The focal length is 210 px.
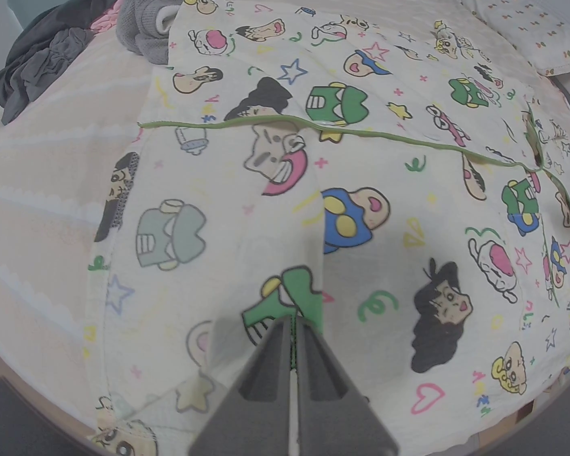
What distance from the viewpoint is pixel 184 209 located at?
0.120m

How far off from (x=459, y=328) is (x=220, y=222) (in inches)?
6.22

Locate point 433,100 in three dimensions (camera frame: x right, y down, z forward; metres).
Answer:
(0.146, -0.123, 0.155)

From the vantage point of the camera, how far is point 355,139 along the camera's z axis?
0.424 ft

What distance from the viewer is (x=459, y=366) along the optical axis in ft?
0.295

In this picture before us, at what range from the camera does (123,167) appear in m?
0.127

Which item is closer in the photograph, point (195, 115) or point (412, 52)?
point (195, 115)

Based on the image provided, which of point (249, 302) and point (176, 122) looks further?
point (176, 122)

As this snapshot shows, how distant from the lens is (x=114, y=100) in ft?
0.523

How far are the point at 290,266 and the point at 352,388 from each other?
0.195ft

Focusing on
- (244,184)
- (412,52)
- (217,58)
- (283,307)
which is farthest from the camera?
(412,52)

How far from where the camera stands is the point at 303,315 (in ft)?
0.307

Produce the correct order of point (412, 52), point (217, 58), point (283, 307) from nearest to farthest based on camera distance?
point (283, 307) → point (217, 58) → point (412, 52)

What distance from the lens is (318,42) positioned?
0.161 metres

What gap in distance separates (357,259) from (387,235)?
0.081 feet

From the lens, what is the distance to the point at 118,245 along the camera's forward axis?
0.369ft

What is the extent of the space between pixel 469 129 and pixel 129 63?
399 millimetres

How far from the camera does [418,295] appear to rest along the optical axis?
10.4cm

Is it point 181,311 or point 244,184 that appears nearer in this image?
point 181,311

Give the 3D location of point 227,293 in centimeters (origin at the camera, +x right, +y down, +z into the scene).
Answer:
(-2.9, 3.4, 10.5)

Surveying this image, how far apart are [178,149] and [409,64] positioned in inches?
9.57

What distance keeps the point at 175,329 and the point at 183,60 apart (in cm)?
23.8

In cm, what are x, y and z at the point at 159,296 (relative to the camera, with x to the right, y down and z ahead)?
(-7.0, 3.9, 10.5)
